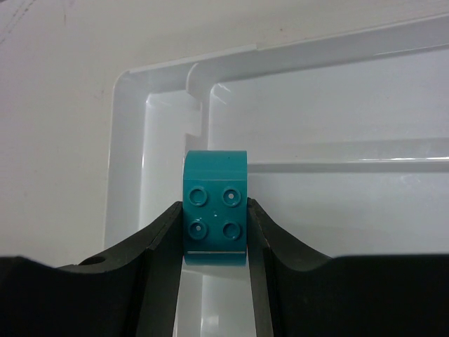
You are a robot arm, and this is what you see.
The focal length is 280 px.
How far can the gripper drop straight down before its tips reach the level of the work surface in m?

I'd estimate 0.080 metres.

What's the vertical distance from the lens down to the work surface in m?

The camera is at 0.214 metres.

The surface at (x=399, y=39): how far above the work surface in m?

Its height is 0.021 metres.

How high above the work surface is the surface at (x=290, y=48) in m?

It's 0.034 metres up.

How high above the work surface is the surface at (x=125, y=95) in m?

It's 0.031 metres up.

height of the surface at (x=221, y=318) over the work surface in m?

It's 0.000 metres up.

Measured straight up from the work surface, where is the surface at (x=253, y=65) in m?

It's 0.020 metres up.

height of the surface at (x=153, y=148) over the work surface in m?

Its height is 0.000 metres.

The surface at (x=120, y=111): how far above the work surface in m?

Its height is 0.035 metres.

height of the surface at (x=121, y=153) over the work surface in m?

It's 0.029 metres up.

